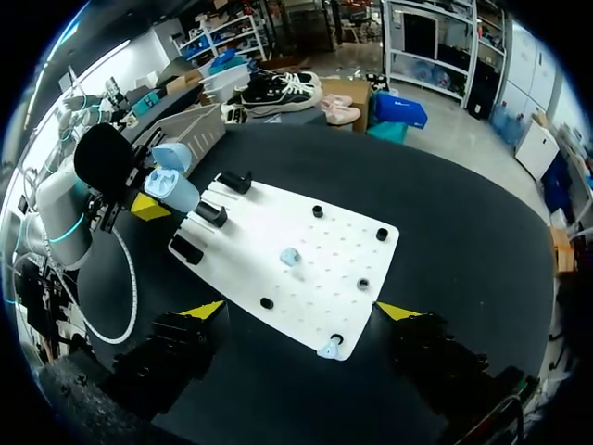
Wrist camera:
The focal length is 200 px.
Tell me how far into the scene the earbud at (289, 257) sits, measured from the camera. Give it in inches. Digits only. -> 7.2
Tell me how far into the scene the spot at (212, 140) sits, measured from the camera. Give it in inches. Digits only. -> 15.0
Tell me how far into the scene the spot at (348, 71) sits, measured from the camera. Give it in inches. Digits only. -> 90.5
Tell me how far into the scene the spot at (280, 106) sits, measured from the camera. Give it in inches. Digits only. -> 23.3
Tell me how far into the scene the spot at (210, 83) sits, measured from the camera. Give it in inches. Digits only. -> 45.3
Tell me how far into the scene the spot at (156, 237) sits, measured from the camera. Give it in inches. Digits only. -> 11.4
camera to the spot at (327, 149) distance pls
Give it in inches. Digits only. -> 12.1
